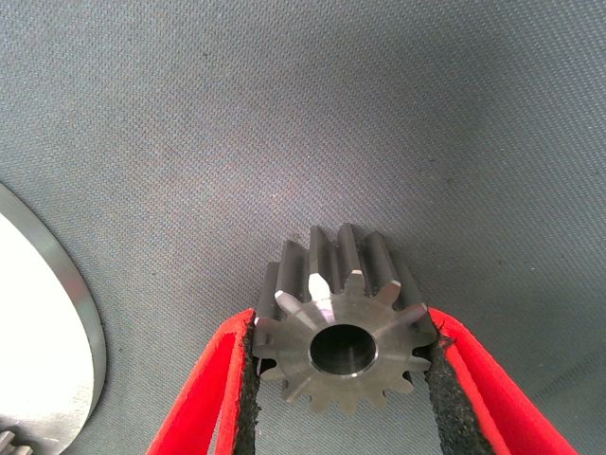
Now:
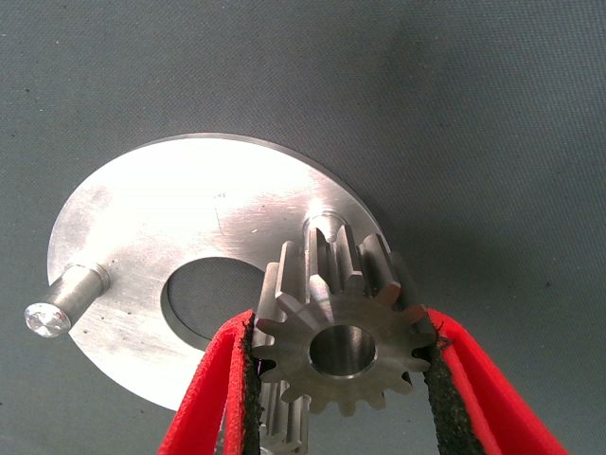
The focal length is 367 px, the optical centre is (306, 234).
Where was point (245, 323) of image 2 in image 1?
on the gripper
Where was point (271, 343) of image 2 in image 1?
moved
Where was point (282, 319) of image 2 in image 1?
moved
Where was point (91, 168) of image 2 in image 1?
out of view
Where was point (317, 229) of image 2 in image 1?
moved
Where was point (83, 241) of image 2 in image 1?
out of view
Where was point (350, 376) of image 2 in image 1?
moved
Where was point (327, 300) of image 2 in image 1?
moved
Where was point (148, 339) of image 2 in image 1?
out of view
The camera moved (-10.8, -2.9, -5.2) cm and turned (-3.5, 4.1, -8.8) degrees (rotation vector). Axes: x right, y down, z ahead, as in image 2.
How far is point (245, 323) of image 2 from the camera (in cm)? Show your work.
Match in image 1: it moves with the camera, so can't triangulate
Depth by eye ~ 8.5 cm
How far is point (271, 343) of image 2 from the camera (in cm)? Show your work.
Match in image 1: it moved, so can't triangulate
Depth by eye ~ 8.1 cm
